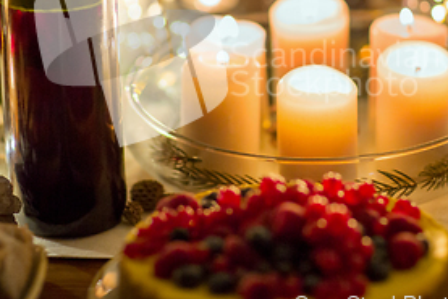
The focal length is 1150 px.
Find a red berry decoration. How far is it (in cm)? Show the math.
Location: (283, 241)
Endpoints: (125, 248), (422, 235)
Size in pixels = sqrt((422 - 125)^2 + (248 - 235)^2) = 297 px
Actual size: about 17.3 cm
Distance = focal length * actual size / size in pixels = 1150 * 17.3 / 297 = 67.0 cm
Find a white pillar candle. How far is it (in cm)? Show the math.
Location: (317, 122)
Endpoints: (314, 67), (319, 178)
Size in pixels = sqrt((319 - 314)^2 + (178 - 67)^2) = 111 px
Actual size: about 8.3 cm
Distance = focal length * actual size / size in pixels = 1150 * 8.3 / 111 = 86.0 cm
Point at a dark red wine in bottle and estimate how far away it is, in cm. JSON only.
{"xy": [59, 120], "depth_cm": 78.4}
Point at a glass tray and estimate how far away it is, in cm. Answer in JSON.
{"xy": [367, 164], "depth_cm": 78.6}
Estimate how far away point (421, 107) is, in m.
0.869
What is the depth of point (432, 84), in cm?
86.7
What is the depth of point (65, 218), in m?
0.804
